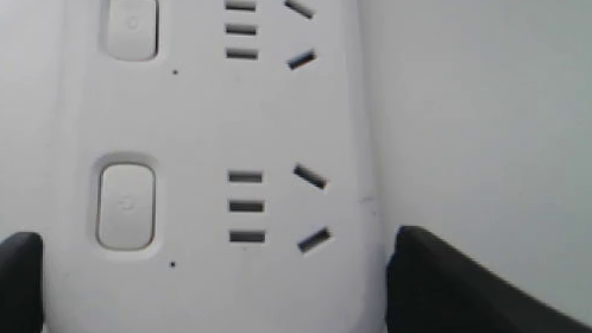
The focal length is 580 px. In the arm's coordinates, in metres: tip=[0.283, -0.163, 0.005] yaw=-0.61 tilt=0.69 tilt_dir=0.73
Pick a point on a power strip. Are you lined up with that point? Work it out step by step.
Power strip: at (215, 249)
Where the gripper would land if it went straight down: (219, 295)
Gap right in the picture ≈ -0.001 m
Gap up in the picture ≈ 0.009 m
Picture right, in the arm's axes = (cos(yaw), sin(yaw)) = (cos(-0.61), sin(-0.61)) = (0.820, -0.573)
Picture up, in the arm's axes = (-sin(yaw), cos(yaw)) = (0.573, 0.820)
Move = gap right × picture right + gap up × picture up = -0.001 × (0.820, -0.573) + 0.009 × (0.573, 0.820) = (0.004, 0.008) m
Goal = tip + move = (0.283, -0.163) + (0.004, 0.008) = (0.287, -0.155) m
Distance to move = √(0.004² + 0.008²) = 0.009 m
Lined up (within 0.02 m)? 0.009 < 0.02, so yes
